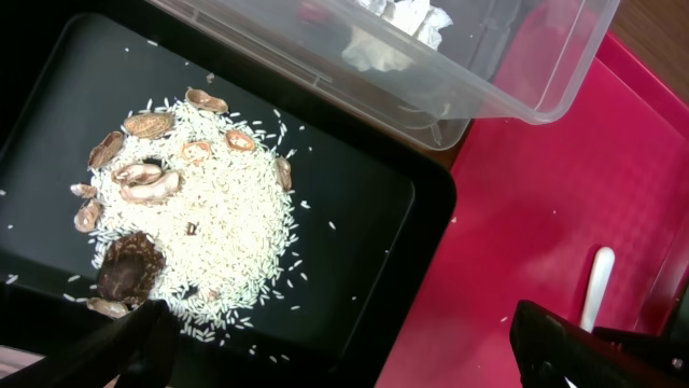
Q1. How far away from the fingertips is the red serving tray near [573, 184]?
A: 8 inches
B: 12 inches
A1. B

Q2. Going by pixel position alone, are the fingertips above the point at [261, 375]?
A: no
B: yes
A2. B

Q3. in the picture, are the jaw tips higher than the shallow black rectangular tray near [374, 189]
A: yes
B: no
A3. B

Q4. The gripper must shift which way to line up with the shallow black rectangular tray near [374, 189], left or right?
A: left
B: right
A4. B

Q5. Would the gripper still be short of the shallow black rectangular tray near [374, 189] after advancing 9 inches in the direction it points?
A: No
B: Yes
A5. A

